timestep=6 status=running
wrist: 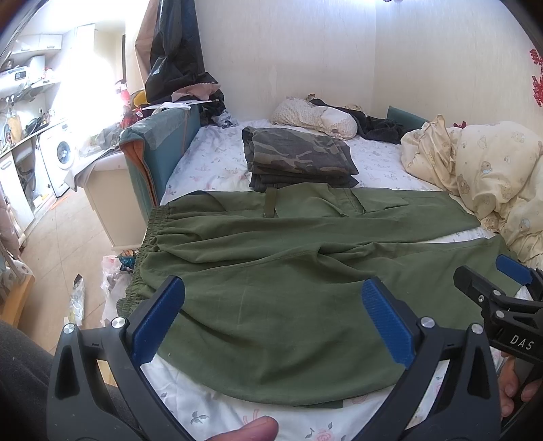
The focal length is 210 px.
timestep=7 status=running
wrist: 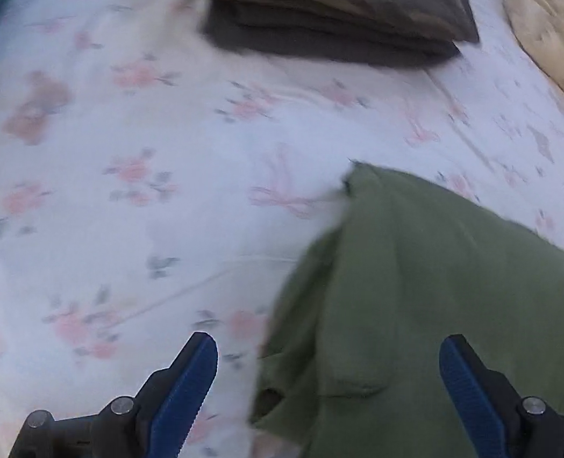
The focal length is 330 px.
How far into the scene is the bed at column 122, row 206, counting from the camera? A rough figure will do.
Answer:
0.20 m, roughly.
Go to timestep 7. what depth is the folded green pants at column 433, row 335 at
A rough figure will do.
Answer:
The camera is 0.17 m from the folded green pants at column 433, row 335.
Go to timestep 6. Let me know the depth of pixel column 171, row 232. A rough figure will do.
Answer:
Around 0.37 m.
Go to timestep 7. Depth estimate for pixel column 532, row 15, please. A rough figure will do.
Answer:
Approximately 0.48 m.
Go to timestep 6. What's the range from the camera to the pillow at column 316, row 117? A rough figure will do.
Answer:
1.16 m.
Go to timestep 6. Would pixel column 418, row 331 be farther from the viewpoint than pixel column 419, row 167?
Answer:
no
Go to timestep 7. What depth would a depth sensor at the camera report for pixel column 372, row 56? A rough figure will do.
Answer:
0.31 m, roughly.
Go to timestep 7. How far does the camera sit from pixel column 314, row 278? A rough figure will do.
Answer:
It's 0.20 m away.
